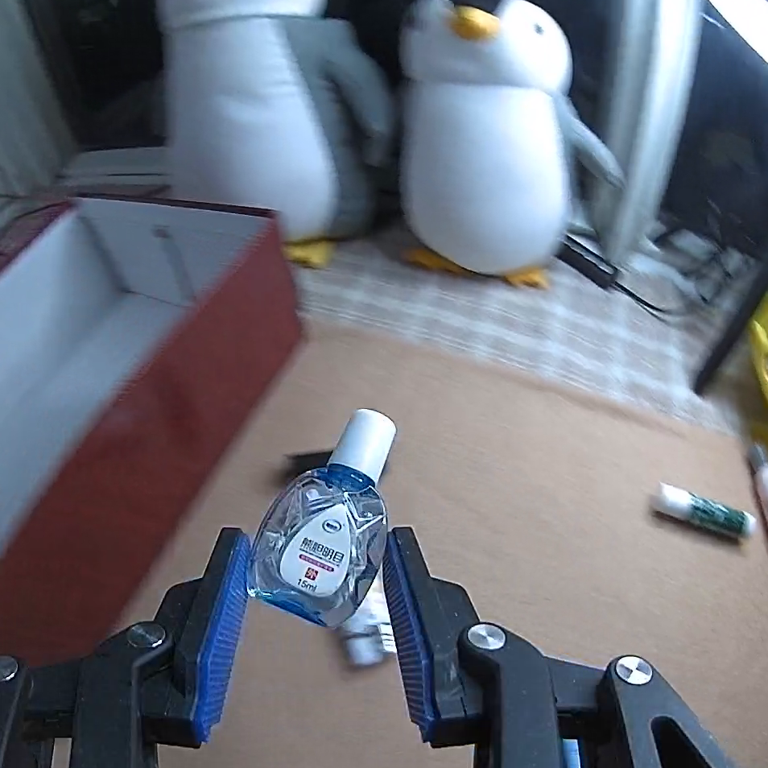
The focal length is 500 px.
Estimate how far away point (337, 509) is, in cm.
11.8
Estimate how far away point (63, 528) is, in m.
0.184
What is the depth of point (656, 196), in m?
0.303
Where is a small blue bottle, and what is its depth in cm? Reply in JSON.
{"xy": [319, 542], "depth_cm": 11.4}
